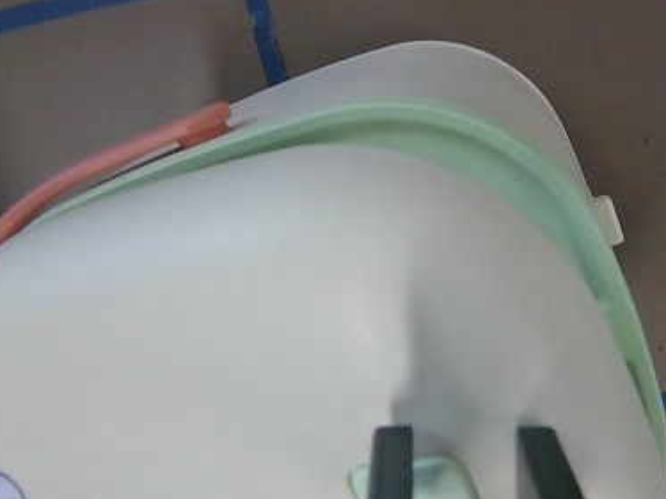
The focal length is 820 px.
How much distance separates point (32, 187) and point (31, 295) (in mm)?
217

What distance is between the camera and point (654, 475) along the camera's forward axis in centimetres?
18.7

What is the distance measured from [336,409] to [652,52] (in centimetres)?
21.9

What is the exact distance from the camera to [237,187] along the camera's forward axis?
190mm

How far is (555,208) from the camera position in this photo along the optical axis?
0.20 meters

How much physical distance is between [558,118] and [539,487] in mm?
232

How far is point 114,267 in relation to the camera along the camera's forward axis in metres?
0.20

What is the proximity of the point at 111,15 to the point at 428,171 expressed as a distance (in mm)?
229

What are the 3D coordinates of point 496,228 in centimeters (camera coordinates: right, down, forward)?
(3.7, -0.5, 18.3)

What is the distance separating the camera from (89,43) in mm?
372

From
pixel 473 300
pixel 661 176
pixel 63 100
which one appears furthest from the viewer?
pixel 63 100

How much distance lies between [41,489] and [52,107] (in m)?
0.21

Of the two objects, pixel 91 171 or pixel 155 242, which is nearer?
pixel 155 242

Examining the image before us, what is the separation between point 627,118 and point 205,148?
19.9cm

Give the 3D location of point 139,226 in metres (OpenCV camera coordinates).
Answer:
(-0.045, -0.006, 0.198)

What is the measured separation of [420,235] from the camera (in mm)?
176

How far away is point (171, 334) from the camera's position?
0.644 ft

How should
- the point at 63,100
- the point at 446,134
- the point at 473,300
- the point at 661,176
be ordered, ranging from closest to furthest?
the point at 473,300, the point at 446,134, the point at 661,176, the point at 63,100

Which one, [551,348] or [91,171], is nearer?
[551,348]

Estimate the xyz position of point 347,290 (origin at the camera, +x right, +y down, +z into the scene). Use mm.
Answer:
(3, 9, 177)

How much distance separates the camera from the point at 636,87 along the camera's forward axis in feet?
1.08

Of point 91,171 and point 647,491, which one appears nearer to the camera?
point 647,491

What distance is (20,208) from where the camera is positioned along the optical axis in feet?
0.80
